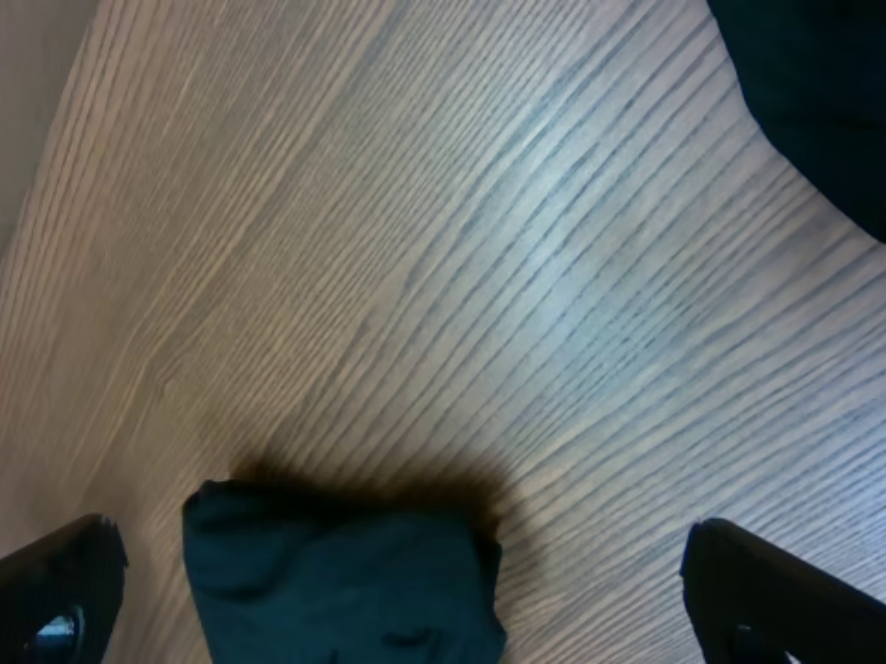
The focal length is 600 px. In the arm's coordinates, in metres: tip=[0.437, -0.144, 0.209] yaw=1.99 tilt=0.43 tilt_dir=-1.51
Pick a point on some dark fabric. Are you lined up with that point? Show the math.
Dark fabric: at (336, 581)
Spot straight below the gripper: (581, 288)
Gap right in the picture ~ -0.109 m
Gap up in the picture ~ -0.164 m
Picture right, in the arm's axes = (cos(yaw), sin(yaw)) = (cos(1.99), sin(1.99)) = (-0.407, 0.913)
Picture up, in the arm's axes = (-sin(yaw), cos(yaw)) = (-0.913, -0.407)
Move = gap right * picture right + gap up * picture up = -0.109 * (-0.407, 0.913) + (-0.164) * (-0.913, -0.407) = (0.194, -0.033) m
Goal = tip + move = (0.437, -0.144) + (0.194, -0.033) = (0.631, -0.177) m
Distance to move = sqrt(0.194**2 + (-0.033)**2) = 0.197 m
Lined up (within 0.02 m)? 0.197 >= 0.02, so no
